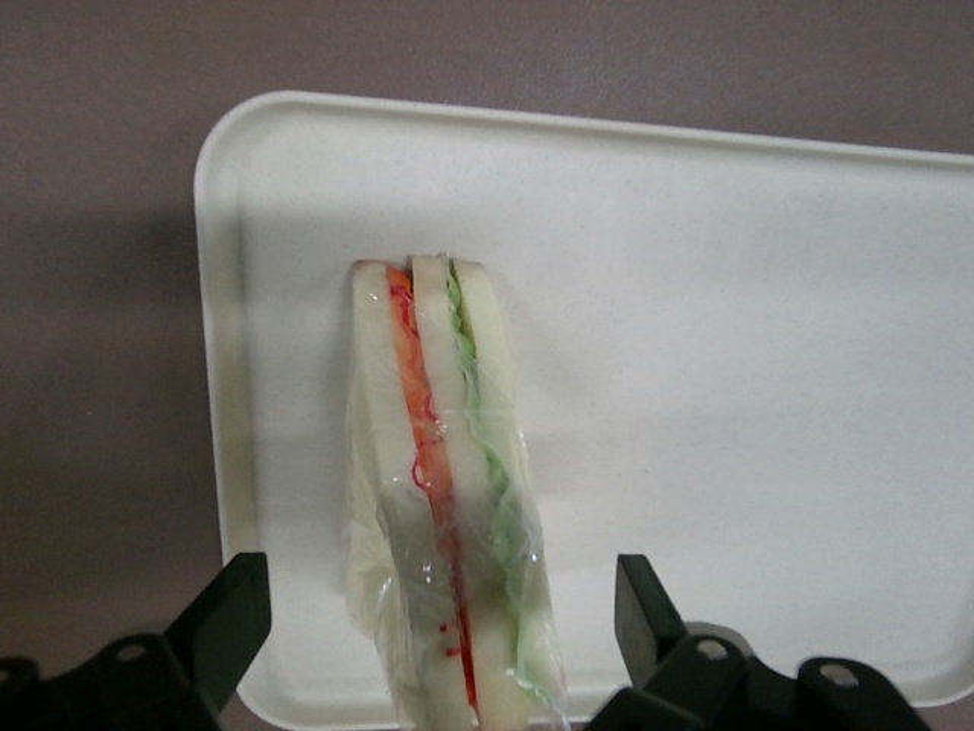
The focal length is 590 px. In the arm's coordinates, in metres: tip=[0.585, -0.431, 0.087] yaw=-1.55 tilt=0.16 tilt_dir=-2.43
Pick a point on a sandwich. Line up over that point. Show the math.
Sandwich: at (442, 503)
Where the gripper would land: (447, 562)
Gap right in the picture ≈ -0.002 m
Gap up in the picture ≈ 0.021 m
Picture right, in the arm's axes = (cos(yaw), sin(yaw)) = (cos(-1.55), sin(-1.55)) = (0.021, -1.000)
Picture up, in the arm's axes = (-sin(yaw), cos(yaw)) = (1.000, 0.021)
Move = gap right * picture right + gap up * picture up = -0.002 * (0.021, -1.000) + 0.021 * (1.000, 0.021) = (0.021, 0.002) m
Goal = tip + move = (0.585, -0.431) + (0.021, 0.002) = (0.606, -0.429) m
Length of the move = sqrt(0.021^2 + 0.002^2) = 0.021 m
Lined up already (within 0.02 m)? 0.021 >= 0.02, so no
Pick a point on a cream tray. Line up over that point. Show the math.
Cream tray: at (731, 306)
Where the gripper would land: (447, 562)
Gap right in the picture ≈ 0.120 m
Gap up in the picture ≈ 0.054 m
Picture right, in the arm's axes = (cos(yaw), sin(yaw)) = (cos(-1.55), sin(-1.55)) = (0.021, -1.000)
Picture up, in the arm's axes = (-sin(yaw), cos(yaw)) = (1.000, 0.021)
Move = gap right * picture right + gap up * picture up = 0.120 * (0.021, -1.000) + 0.054 * (1.000, 0.021) = (0.057, -0.119) m
Goal = tip + move = (0.585, -0.431) + (0.057, -0.119) = (0.642, -0.550) m
Length of the move = sqrt(0.057^2 + (-0.119)^2) = 0.132 m
Lined up already (within 0.02 m)? 0.132 >= 0.02, so no
